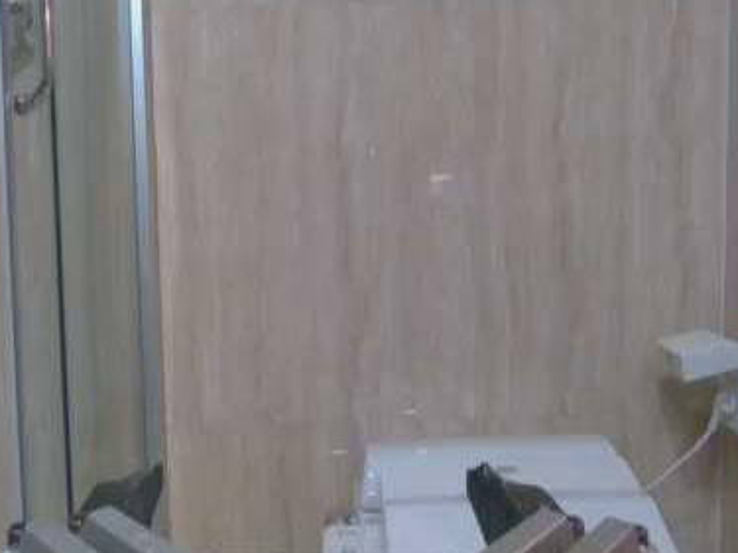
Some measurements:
Input: For my depth test, please say which of point [410, 315] and point [369, 469] is the farther object.
Output: Point [410, 315].
Input: Calculate the distance from point [585, 402] to point [577, 241].
Output: 22.4 cm or so.
Input: Which is nearer to the camera, would you say: point [81, 241] or point [577, 241]?
Output: The closer one is point [81, 241].
Input: camera to point [359, 333] distance pls
Output: That's 119.0 cm.
Input: What depth would a depth sensor at the camera report for point [307, 349]?
Output: About 118.3 cm from the camera.
Input: How far is point [585, 402] from me, looking through this camera?
Output: Somewhere near 123.2 cm.
